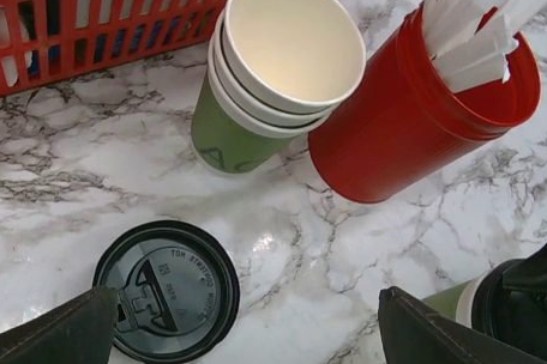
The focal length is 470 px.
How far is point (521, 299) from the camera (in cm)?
30.1
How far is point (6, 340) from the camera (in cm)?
9.7
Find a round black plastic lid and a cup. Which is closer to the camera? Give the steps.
Round black plastic lid: at (173, 277), depth ≈ 31.0 cm
Cup: at (290, 41), depth ≈ 27.4 cm
Compare the depths: 27.4 < 31.0
Answer: cup
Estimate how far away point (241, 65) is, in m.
0.249
